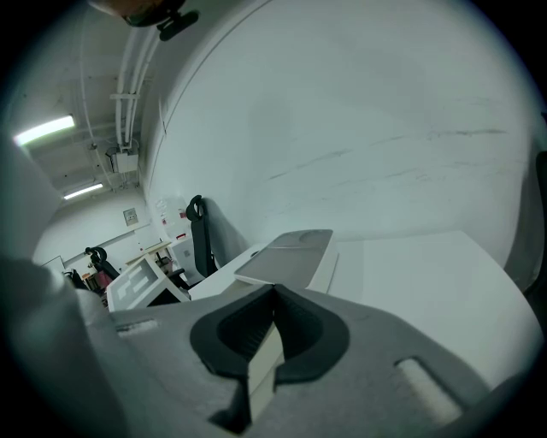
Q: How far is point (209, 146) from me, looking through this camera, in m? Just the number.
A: 0.732
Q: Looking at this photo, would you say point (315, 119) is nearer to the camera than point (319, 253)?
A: no
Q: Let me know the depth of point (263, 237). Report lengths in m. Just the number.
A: 0.714
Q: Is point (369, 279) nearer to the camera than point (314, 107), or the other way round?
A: point (369, 279)
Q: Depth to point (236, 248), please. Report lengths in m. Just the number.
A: 0.907
